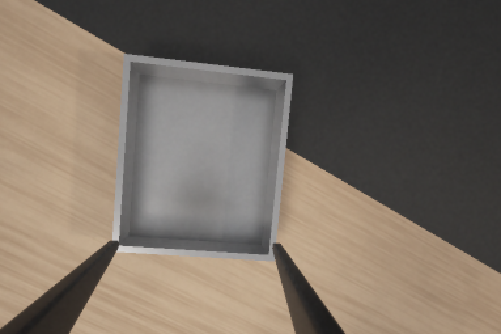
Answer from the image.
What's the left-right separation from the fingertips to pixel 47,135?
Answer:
left by 13.0 centimetres
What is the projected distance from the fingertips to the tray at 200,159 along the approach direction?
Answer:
12.9 centimetres
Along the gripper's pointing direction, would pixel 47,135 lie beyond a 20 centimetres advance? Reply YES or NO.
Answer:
NO
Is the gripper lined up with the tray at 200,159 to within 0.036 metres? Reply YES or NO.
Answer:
YES
